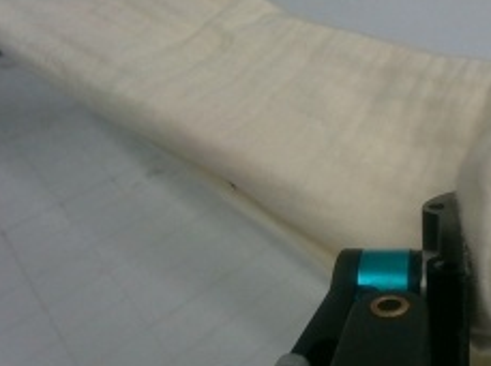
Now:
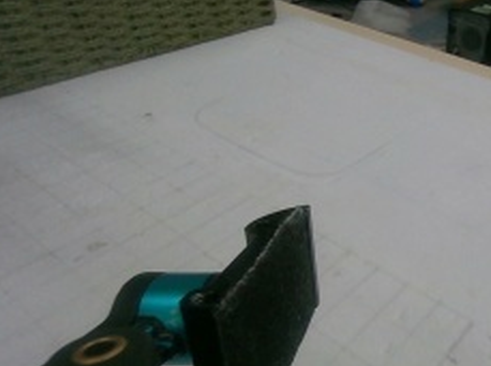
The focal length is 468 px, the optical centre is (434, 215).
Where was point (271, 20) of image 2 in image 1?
out of view
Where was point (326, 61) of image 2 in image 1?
out of view
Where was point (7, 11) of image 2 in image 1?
out of view
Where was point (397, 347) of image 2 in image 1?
hidden
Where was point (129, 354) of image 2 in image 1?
on the gripper
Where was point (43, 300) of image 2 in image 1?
[106, 224]
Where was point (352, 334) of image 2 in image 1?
hidden
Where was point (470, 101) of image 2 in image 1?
out of view
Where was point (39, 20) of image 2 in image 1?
out of view
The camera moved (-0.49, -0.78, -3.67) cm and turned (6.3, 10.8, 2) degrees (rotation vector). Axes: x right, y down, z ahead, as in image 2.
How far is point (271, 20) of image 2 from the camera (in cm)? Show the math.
Match in image 1: out of view, so can't triangulate
Estimated depth ≈ 52.0 cm
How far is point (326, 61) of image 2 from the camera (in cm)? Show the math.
Match in image 1: out of view, so can't triangulate
Estimated depth ≈ 45.9 cm
